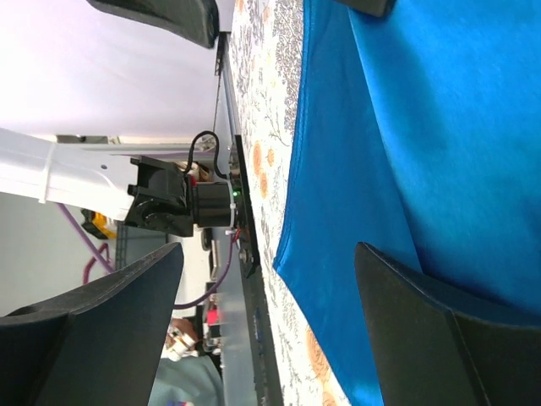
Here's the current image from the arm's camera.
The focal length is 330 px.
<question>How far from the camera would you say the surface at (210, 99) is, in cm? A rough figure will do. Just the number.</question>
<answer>70</answer>
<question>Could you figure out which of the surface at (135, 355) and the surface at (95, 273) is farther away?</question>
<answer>surface at (95, 273)</answer>
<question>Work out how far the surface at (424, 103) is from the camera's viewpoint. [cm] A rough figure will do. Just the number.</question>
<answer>12</answer>
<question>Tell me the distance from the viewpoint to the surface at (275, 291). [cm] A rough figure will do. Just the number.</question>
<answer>32</answer>
